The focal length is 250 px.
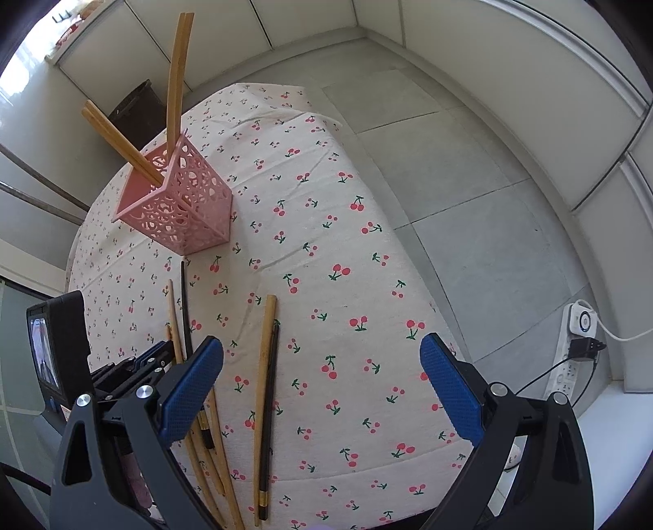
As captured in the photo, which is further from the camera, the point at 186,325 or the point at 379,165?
the point at 379,165

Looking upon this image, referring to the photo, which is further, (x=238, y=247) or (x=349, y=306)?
(x=238, y=247)

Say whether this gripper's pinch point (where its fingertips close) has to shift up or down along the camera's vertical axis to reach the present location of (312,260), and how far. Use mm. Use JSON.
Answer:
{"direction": "up", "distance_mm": 44}

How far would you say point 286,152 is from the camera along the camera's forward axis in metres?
0.27

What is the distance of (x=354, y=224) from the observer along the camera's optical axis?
0.710 ft

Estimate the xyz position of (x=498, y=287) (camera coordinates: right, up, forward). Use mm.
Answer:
(344, -35, 400)

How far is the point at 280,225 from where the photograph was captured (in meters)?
0.23

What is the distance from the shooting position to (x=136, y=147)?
2.292 ft

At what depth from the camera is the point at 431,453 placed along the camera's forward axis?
14.2 centimetres

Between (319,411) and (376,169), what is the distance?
0.52 metres

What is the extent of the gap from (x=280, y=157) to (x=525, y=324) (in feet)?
1.69

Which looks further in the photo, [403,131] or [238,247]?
[403,131]

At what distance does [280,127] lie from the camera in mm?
288

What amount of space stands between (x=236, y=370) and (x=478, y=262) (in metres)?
0.46

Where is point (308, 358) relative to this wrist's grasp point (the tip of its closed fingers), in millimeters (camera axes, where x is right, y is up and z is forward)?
(-11, -34, 61)

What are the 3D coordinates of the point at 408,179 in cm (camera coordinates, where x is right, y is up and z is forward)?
(19.4, 20.1, 51.4)

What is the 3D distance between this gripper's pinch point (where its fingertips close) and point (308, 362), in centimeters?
7.2

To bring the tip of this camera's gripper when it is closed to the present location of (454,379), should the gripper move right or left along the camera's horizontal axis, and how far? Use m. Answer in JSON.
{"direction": "right", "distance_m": 0.047}

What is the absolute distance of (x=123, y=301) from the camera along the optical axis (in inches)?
10.46

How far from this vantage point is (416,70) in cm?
64.4

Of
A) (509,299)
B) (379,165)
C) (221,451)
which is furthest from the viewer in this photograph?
(379,165)

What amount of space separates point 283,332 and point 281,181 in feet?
0.51

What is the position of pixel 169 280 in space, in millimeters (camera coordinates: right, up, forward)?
(-171, -12, 247)

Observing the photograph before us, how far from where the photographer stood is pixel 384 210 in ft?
1.66

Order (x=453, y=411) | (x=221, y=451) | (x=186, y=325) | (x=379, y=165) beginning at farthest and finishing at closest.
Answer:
(x=379, y=165)
(x=186, y=325)
(x=221, y=451)
(x=453, y=411)

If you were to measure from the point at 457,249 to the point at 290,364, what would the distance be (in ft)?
1.32

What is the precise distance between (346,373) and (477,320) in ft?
1.14
